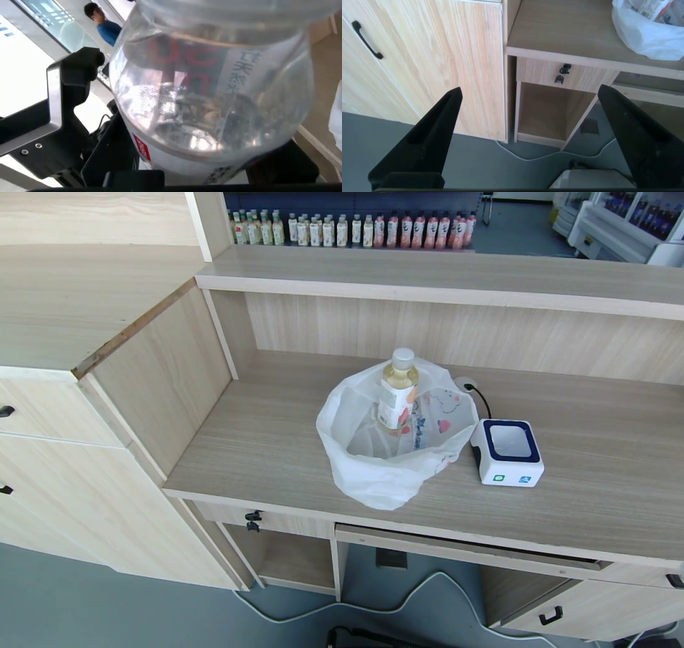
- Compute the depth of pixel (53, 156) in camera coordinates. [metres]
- 0.233 metres
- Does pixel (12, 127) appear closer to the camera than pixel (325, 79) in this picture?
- Yep
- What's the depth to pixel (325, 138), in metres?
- 0.458 metres
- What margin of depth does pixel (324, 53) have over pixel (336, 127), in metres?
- 0.259 metres
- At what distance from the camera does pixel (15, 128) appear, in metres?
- 0.216 metres
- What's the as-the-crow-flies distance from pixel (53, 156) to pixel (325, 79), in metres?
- 0.770 metres
